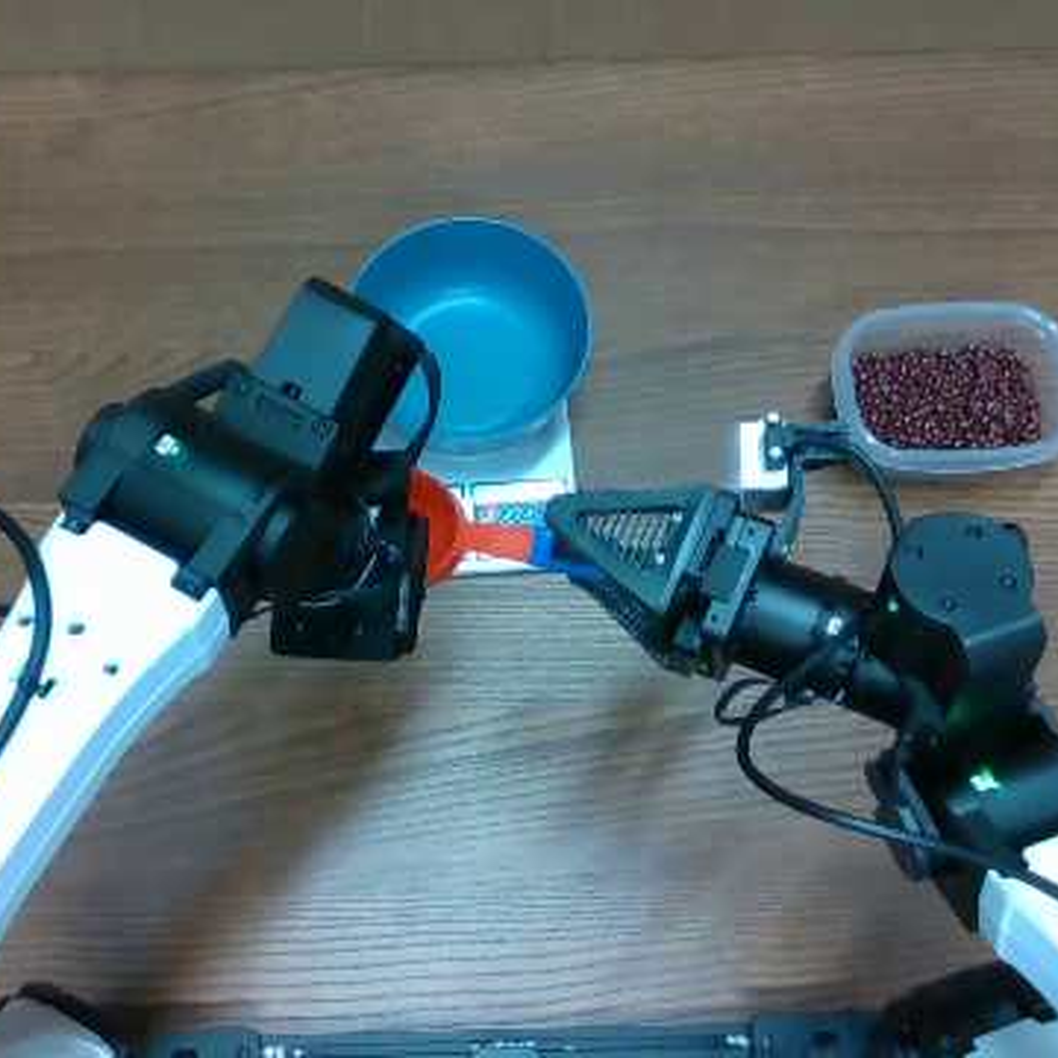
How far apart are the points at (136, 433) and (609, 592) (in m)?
0.331
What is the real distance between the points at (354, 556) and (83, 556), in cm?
16.4
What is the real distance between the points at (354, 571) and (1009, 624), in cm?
27.5
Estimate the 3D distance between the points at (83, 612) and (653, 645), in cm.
36.0
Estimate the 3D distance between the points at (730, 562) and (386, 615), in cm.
16.5
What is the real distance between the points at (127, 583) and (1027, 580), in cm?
36.1
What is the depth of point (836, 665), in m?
0.626
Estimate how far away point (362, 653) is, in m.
0.628
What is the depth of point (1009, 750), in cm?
58.9
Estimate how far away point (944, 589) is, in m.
0.551
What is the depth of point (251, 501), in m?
0.464
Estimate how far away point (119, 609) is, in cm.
44.6
